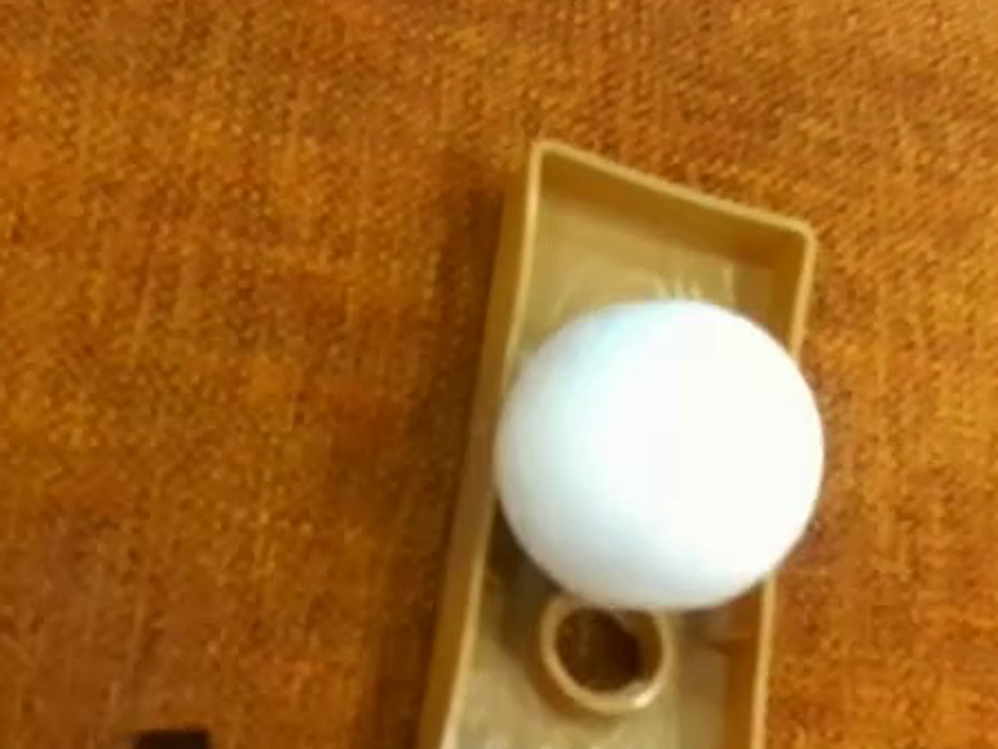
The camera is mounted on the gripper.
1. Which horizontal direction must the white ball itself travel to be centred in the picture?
left
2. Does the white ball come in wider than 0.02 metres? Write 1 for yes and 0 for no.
1
